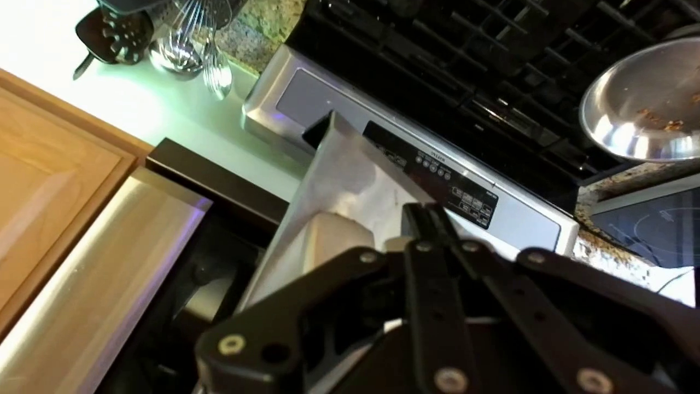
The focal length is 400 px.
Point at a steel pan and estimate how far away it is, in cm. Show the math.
Pixel: (634, 117)
Edge pixels: (639, 51), (639, 160)
Apparent span = 160 − 51 = 109 px
Actual span ≈ 19.1 cm
Depth = focal length × actual span ÷ apparent span = 400 × 19.1 ÷ 109 = 70.1 cm
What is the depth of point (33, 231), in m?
0.40
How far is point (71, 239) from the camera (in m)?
0.41
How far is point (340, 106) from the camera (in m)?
0.80
